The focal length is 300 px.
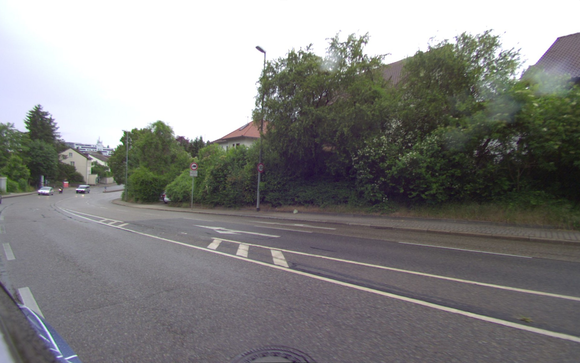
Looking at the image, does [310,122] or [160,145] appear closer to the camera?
[310,122]

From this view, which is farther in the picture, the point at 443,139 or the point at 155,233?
the point at 443,139

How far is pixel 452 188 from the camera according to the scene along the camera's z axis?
1383cm

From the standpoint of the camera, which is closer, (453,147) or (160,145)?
(453,147)

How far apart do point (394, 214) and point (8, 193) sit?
225 ft

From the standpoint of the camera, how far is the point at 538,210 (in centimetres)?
1088

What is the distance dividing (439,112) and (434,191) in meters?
3.81

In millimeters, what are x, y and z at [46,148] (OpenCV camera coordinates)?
(-57710, -7380, 72734)

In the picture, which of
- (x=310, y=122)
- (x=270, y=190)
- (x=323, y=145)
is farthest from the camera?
(x=270, y=190)

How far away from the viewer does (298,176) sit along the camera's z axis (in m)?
18.2

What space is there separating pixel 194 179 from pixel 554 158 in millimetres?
22389

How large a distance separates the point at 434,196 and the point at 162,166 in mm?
35392

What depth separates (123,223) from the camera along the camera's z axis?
1391cm

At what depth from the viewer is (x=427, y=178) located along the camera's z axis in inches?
493

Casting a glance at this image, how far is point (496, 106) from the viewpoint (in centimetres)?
1102

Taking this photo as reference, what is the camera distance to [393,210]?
14311 millimetres

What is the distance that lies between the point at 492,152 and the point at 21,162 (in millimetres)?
79469

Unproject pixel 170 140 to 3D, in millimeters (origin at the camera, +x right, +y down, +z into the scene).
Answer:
(-15599, -5259, 41009)

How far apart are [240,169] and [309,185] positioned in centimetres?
648

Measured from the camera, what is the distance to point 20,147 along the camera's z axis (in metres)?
67.9

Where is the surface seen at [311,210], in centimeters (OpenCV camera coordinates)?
(151, 166, 1717)

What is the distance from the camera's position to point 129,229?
11556mm

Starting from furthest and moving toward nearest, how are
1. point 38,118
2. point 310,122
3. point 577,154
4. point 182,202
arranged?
1. point 38,118
2. point 182,202
3. point 310,122
4. point 577,154
